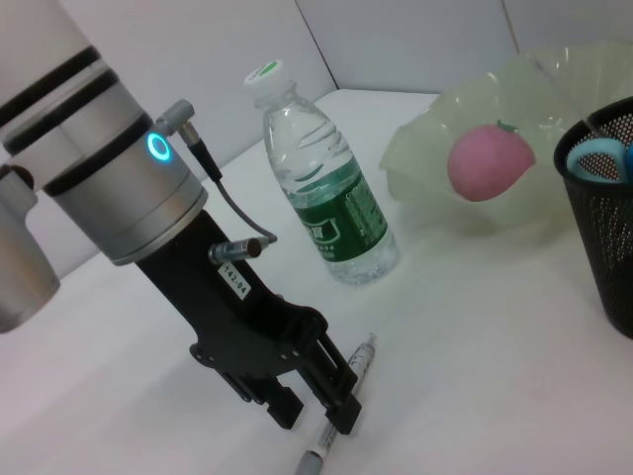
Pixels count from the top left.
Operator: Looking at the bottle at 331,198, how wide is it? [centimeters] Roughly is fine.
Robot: Just about 6 centimeters.
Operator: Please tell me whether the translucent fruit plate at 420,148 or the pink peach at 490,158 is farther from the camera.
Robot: the translucent fruit plate
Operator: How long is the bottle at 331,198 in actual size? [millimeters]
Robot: 182 millimeters or so.
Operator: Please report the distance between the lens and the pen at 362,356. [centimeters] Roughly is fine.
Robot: Approximately 40 centimeters.
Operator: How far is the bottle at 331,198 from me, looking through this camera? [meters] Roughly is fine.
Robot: 0.43 meters, roughly.
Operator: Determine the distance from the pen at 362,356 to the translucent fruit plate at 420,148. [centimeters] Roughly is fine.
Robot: 22 centimeters
